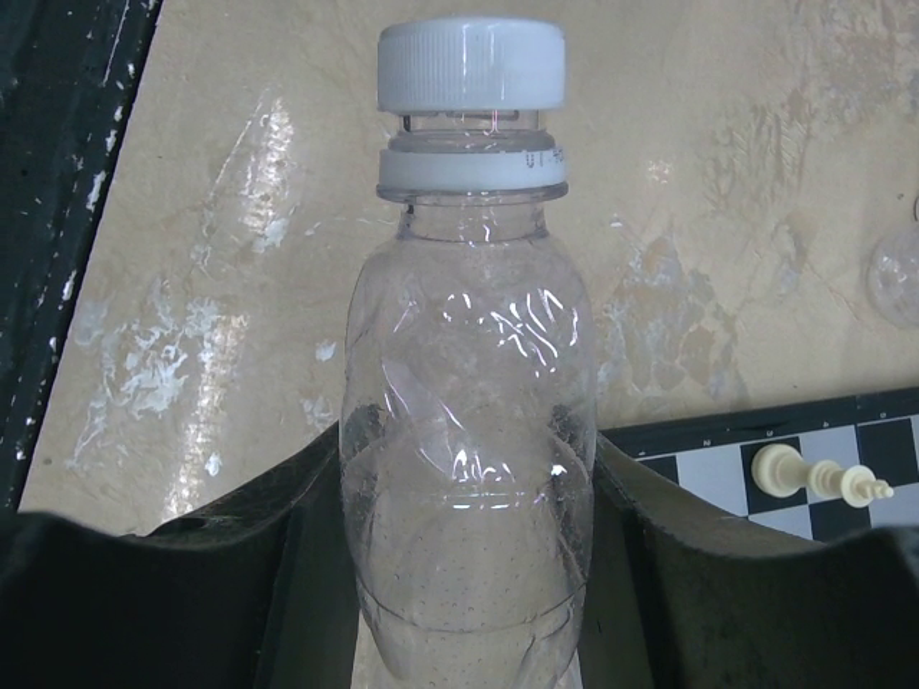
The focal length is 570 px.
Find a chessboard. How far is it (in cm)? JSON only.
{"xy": [707, 452], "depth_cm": 27.6}
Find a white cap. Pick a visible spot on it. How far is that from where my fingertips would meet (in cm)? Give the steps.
Where the fingertips would meet: at (465, 421), depth ~ 14.9 cm
White cap: at (454, 63), depth ~ 7.8 cm
Forward = object depth - fingertip depth = 7.8 - 14.9 = -7.1 cm
Right of the fingertips ~ -0.1 cm
Down from the fingertips ~ -5.8 cm
Distance = sqrt(forward**2 + right**2 + down**2) = sqrt((-7.1)**2 + (-0.1)**2 + (-5.8)**2) = 9.2 cm
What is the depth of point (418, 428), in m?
0.087
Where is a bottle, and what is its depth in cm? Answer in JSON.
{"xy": [470, 422], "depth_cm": 8.6}
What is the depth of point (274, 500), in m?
0.086
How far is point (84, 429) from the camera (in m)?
0.240
